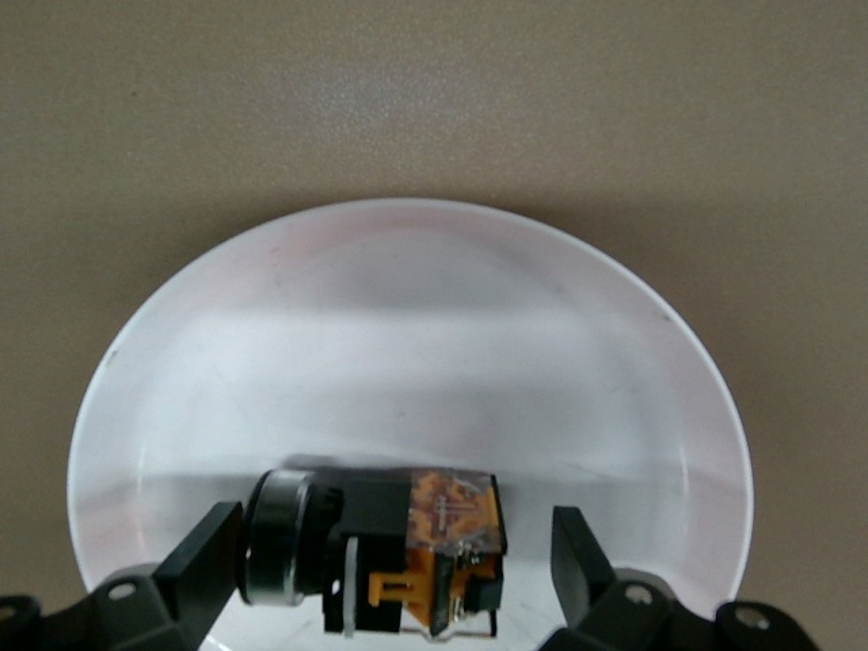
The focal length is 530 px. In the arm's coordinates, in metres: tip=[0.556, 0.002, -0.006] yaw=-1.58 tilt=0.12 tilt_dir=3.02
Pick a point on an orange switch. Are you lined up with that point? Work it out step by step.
Orange switch: pixel (393, 548)
Going straight down, the gripper lands at: (402, 518)
Offset right in the image ~ 0.001 m
Offset up in the image ~ 0.016 m (measured in the arm's xy plane; from this camera angle, the point appears below the landing spot)
Image right, in the arm's axes = (cos(yaw), sin(yaw)) = (cos(-1.58), sin(-1.58)) = (-0.009, -1.000)
Image up, in the arm's axes = (-sin(yaw), cos(yaw)) = (1.000, -0.009)
Move = offset right * image right + offset up * image up = 0.001 * (-0.009, -1.000) + 0.016 * (1.000, -0.009) = (0.016, -0.001) m
Target = tip + move = (0.556, 0.002) + (0.016, -0.001) = (0.572, 0.001) m
Length of the move = sqrt(0.016**2 + (-0.001)**2) = 0.016 m
Lined up (within 0.02 m)? 0.016 < 0.02, so yes
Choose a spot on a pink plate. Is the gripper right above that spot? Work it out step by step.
Pink plate: pixel (407, 338)
Going straight down, the gripper lands at: (402, 518)
Offset right in the image ~ 0.003 m
Offset up in the image ~ 0.059 m
Image right, in the arm's axes = (cos(yaw), sin(yaw)) = (cos(-1.58), sin(-1.58)) = (-0.009, -1.000)
Image up, in the arm's axes = (-sin(yaw), cos(yaw)) = (1.000, -0.009)
Move = offset right * image right + offset up * image up = 0.003 * (-0.009, -1.000) + 0.059 * (1.000, -0.009) = (0.059, -0.004) m
Target = tip + move = (0.556, 0.002) + (0.059, -0.004) = (0.615, -0.002) m
Length of the move = sqrt(0.059**2 + (-0.004)**2) = 0.059 m
Lined up (within 0.02 m)? 0.059 >= 0.02, so no
